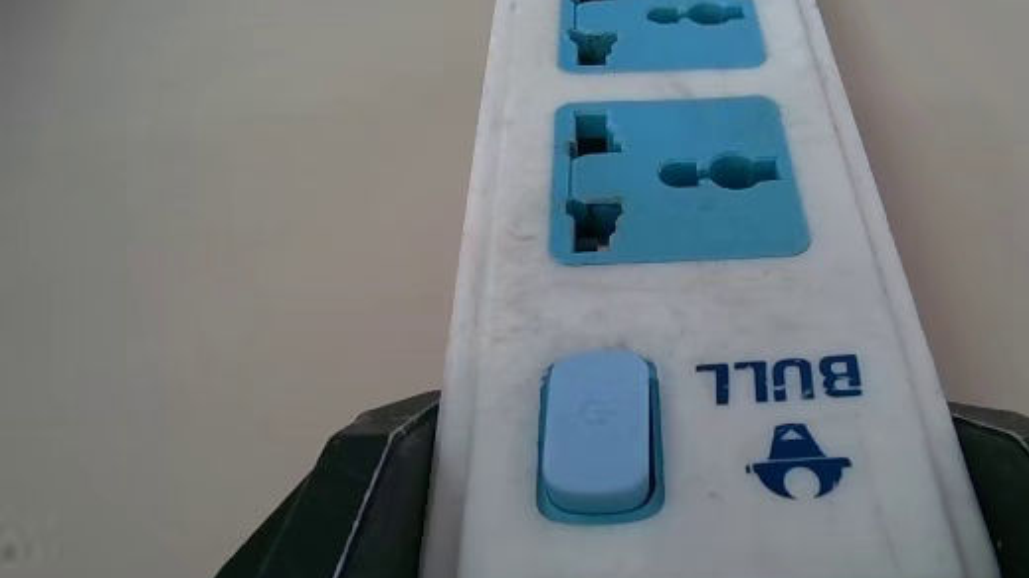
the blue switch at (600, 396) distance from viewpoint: 8.0 centimeters
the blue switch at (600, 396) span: 1.8 centimeters
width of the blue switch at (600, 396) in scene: 1.2 centimeters
